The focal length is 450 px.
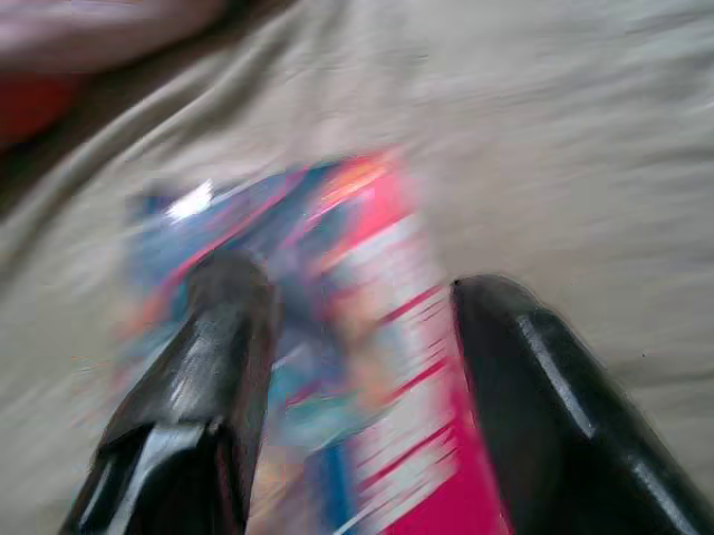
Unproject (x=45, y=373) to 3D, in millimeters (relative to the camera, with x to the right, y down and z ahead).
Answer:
(-148, 52, 212)

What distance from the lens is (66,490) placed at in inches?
7.22

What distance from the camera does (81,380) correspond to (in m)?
0.21

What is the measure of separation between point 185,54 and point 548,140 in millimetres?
261

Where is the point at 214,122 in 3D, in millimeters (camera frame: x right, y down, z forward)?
(-93, -95, 295)

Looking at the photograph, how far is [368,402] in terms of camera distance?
0.19m

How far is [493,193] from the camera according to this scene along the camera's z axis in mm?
250

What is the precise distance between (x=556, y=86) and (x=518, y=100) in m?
0.03

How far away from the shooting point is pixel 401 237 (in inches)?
9.14

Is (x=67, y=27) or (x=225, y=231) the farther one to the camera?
(x=67, y=27)

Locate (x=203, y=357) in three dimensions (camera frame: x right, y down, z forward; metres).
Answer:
(-0.021, 0.013, 0.062)

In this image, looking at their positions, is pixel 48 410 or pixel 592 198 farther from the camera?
pixel 592 198

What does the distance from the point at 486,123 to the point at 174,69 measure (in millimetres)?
222

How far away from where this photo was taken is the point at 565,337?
0.07m

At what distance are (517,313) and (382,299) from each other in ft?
0.46

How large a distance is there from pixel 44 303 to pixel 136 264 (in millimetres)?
51

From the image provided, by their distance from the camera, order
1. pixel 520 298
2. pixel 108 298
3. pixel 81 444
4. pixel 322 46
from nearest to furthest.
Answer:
pixel 520 298
pixel 81 444
pixel 108 298
pixel 322 46

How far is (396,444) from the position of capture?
180 mm

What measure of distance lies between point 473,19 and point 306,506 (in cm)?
34.6

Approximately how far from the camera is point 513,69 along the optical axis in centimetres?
30.7

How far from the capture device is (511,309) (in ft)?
0.25

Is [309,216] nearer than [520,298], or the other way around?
[520,298]

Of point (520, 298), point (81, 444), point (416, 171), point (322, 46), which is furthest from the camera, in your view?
point (322, 46)
